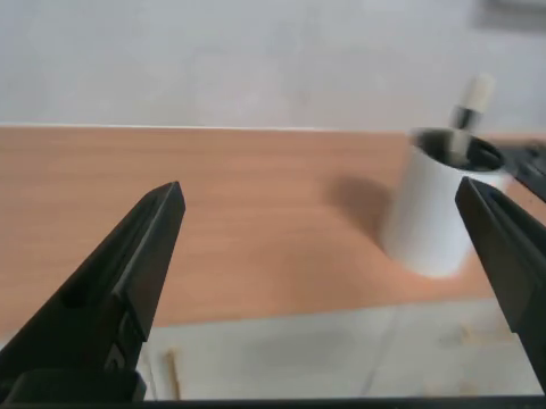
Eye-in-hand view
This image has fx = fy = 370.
Between the point at <253, 199> and the point at <365, 107>, the one lying at greater depth is the point at <365, 107>.
Between the point at <195, 105> and the point at <209, 242>, the one lying at greater depth is the point at <195, 105>.
Between the point at <122, 118> and the point at <239, 358>, the one lying at greater depth is the point at <122, 118>.
